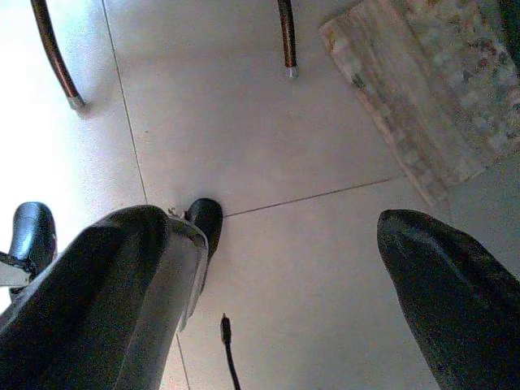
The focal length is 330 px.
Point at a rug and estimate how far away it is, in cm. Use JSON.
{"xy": [439, 89], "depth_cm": 65.5}
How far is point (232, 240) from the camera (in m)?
0.627
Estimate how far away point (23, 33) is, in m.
0.577
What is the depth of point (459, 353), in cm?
6.7
